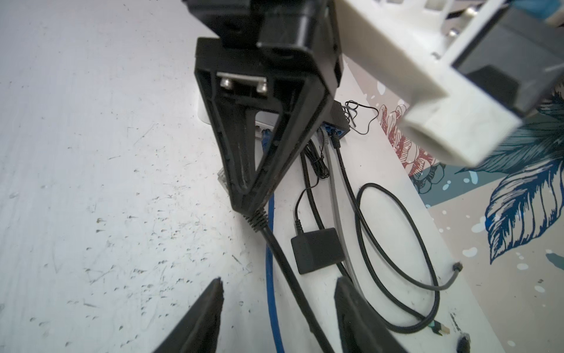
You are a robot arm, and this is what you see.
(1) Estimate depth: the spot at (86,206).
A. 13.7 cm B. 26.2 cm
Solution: A
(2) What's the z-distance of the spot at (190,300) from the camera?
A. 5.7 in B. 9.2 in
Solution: A
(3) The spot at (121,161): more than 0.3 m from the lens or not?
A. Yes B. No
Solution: B
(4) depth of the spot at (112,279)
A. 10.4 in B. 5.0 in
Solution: B
